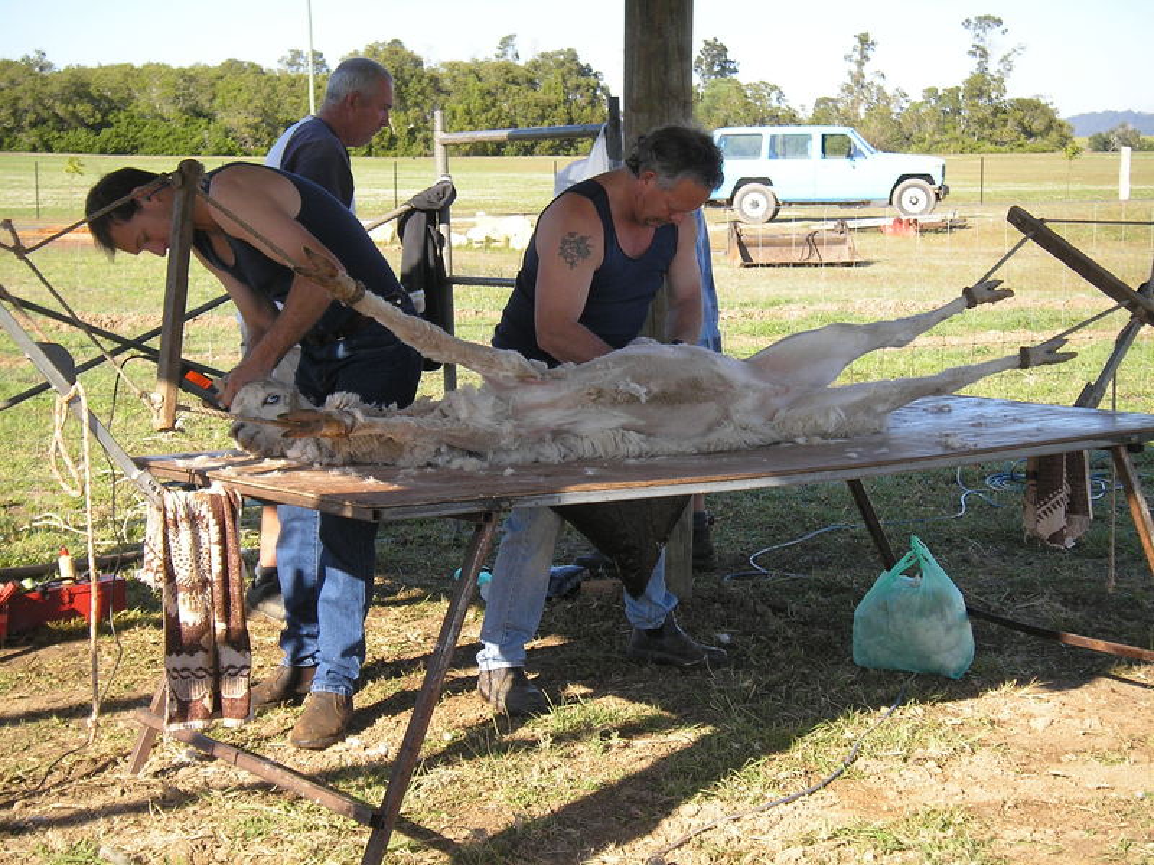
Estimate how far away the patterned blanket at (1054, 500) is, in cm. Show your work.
Edge pixels: (1057, 454), (1057, 549)
Physical size ~ 32.2 cm
Size in pixels = 549 - 454 = 95 px
Focal length ~ 1150 px
Depth = focal length * physical size / size in pixels = 1150 * 32.2 / 95 = 389.8 cm
